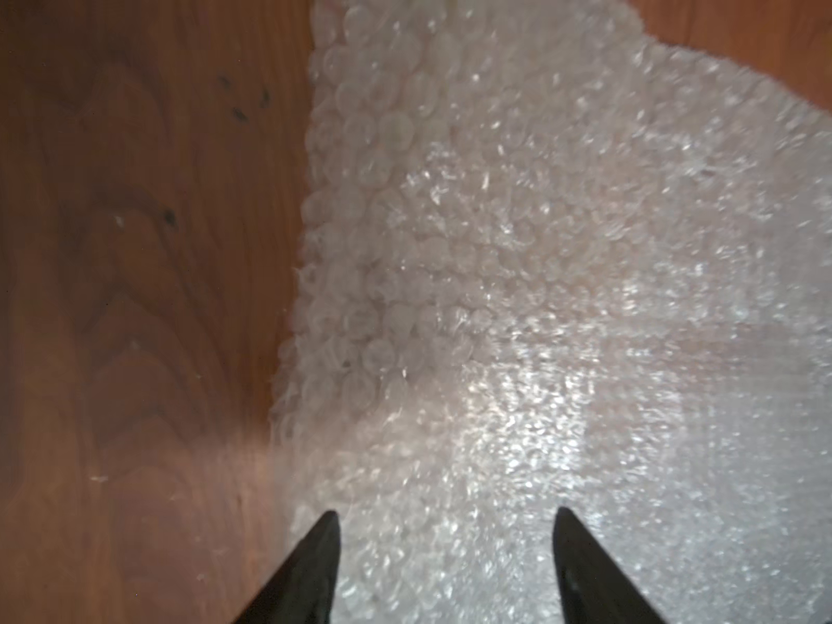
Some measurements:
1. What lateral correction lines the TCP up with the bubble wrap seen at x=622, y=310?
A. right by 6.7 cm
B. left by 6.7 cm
A. right by 6.7 cm
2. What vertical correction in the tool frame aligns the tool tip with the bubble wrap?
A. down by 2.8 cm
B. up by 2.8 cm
B. up by 2.8 cm
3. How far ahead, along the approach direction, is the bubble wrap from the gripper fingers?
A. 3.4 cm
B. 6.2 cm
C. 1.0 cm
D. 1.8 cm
B. 6.2 cm
